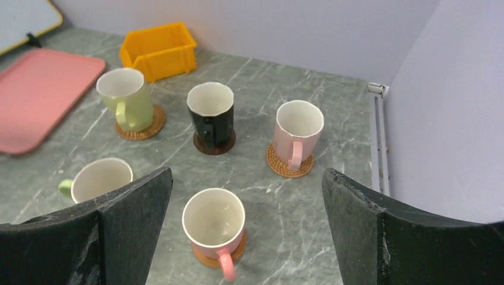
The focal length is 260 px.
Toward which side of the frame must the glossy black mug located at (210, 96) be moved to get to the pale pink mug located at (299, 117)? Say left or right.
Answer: right
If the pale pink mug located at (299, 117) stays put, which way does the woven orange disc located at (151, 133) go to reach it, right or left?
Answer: right
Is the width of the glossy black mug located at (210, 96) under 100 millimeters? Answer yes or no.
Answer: yes
